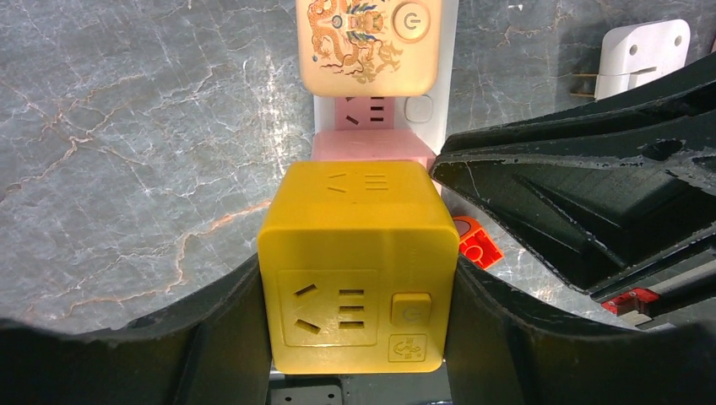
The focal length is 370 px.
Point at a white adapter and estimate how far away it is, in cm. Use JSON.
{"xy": [645, 48], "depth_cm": 21.2}
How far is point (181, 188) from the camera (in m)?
0.26
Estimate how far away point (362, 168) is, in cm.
14.2
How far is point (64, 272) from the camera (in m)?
0.28
